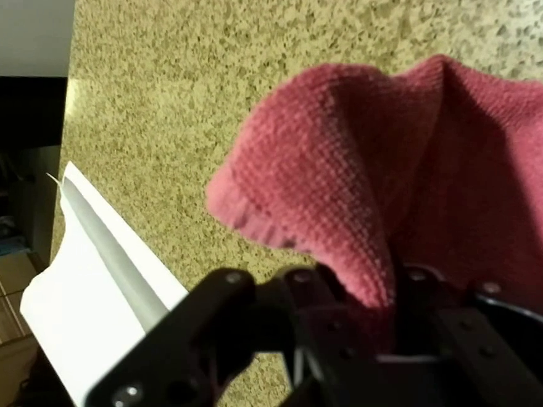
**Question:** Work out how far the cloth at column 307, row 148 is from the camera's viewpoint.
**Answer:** 13.2 cm.

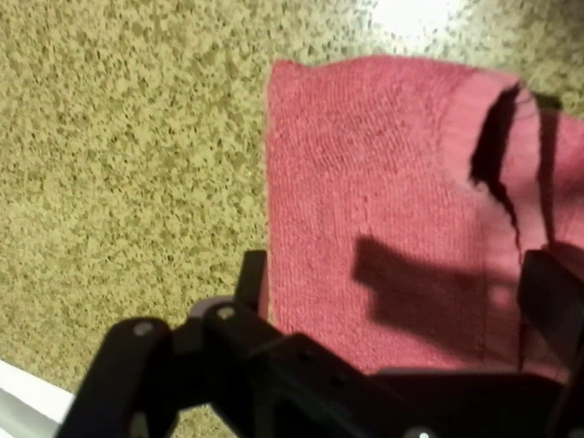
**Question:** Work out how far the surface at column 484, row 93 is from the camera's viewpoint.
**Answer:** 13.7 cm.

